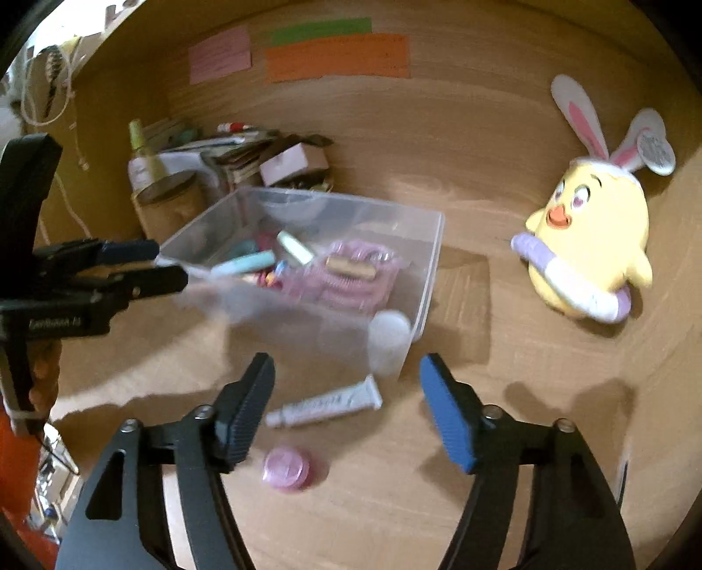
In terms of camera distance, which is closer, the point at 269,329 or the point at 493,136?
the point at 269,329

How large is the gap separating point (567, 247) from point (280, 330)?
0.270 metres

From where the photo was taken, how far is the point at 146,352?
226 mm

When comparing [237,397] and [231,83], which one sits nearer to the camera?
[237,397]

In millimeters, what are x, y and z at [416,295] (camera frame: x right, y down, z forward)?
(73, 3, 274)

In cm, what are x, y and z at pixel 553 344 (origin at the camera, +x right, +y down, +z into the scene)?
(21.3, 5.4, 21.5)

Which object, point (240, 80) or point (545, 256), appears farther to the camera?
point (240, 80)

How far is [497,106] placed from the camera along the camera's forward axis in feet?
0.759

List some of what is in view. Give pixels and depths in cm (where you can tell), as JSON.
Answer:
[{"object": "clear plastic bin", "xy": [431, 245]}, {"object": "white tube", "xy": [324, 404], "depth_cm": 18.3}, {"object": "yellow bunny-eared plush", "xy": [588, 254]}, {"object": "white round lid", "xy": [388, 338], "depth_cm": 16.5}, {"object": "small pink round case", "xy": [287, 468], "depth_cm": 14.5}, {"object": "light-blue tube", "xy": [245, 262], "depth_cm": 27.1}]

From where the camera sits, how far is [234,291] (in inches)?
7.73

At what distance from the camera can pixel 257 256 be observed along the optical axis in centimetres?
27.9

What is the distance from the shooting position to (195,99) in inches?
13.59

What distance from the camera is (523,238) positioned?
23.3 centimetres

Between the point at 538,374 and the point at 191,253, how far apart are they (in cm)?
37.4

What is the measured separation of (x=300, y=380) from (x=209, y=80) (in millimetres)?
490

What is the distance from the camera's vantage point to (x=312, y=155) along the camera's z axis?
322 millimetres

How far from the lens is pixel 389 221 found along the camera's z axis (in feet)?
0.916

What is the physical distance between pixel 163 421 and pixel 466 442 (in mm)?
231
